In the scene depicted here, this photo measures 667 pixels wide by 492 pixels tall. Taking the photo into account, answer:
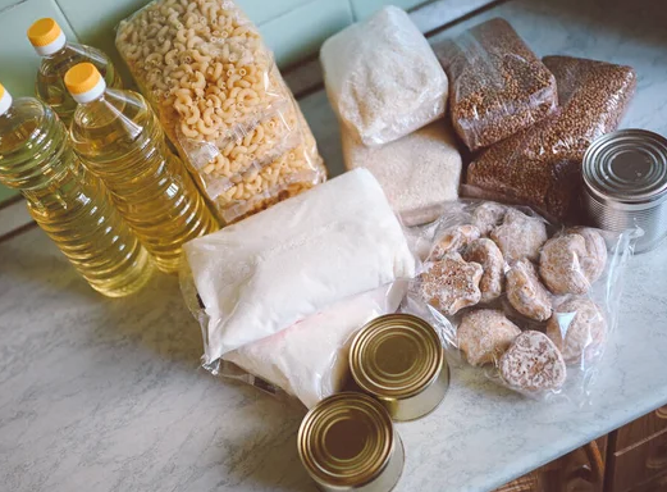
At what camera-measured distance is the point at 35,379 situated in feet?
3.76

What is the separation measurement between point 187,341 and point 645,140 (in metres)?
0.72

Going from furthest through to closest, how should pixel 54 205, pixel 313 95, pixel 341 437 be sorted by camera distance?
pixel 313 95, pixel 54 205, pixel 341 437

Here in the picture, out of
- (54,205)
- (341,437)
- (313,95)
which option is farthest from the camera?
(313,95)

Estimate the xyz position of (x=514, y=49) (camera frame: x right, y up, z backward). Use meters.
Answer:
(0.28, 0.30, -1.15)

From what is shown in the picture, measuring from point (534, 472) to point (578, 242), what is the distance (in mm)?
314

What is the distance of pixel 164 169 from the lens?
1097 millimetres

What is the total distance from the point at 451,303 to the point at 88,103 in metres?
0.54

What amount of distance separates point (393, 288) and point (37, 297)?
1.98ft

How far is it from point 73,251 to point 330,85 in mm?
473

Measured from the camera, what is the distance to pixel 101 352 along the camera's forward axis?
1.15 m

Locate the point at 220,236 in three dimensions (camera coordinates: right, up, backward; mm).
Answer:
(-158, 14, -1055)

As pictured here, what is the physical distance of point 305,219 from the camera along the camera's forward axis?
1024 millimetres

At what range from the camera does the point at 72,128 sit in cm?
103

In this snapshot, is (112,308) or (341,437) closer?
(341,437)

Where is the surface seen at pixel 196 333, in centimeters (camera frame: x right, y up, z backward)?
(-21, -13, -114)

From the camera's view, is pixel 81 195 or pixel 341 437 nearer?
pixel 341 437

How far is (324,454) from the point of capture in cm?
90

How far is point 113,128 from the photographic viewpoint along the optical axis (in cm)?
101

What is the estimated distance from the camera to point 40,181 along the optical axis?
1039 mm

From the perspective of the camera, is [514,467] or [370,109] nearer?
[514,467]

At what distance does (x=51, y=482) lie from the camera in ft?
3.42

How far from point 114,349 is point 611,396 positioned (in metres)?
0.72
